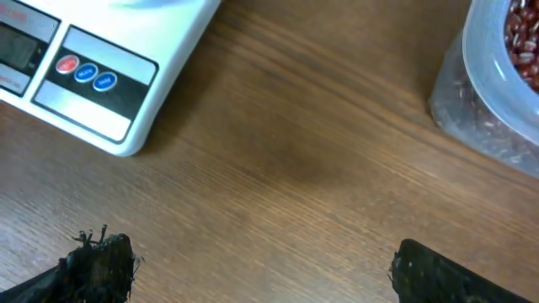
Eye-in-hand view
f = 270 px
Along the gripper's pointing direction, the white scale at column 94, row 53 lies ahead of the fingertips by 11.0 cm.
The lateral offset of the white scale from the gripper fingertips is 11.1 cm to the left.
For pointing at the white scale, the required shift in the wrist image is up.
